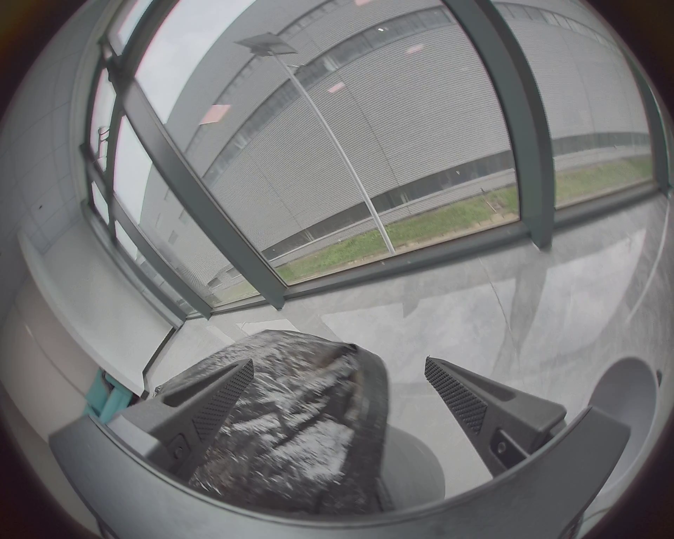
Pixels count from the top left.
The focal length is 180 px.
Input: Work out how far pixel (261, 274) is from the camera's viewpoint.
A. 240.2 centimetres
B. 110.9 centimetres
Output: B
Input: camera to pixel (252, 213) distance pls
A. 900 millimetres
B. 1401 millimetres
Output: A
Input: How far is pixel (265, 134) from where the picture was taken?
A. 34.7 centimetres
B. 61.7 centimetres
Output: B
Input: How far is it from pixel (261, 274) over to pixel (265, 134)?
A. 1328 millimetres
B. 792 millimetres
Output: B
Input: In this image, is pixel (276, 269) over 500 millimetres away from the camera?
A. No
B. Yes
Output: B
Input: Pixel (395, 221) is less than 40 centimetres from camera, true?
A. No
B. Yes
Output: A
